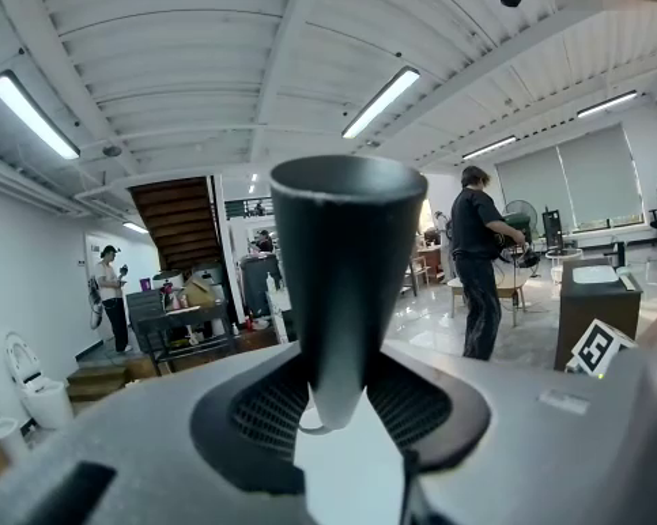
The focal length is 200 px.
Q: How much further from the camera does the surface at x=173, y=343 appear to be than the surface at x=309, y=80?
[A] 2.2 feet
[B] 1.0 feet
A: A
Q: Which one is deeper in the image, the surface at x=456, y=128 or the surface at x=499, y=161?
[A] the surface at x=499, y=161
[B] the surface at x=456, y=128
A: A
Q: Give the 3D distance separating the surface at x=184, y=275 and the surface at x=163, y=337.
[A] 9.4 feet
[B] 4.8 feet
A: B
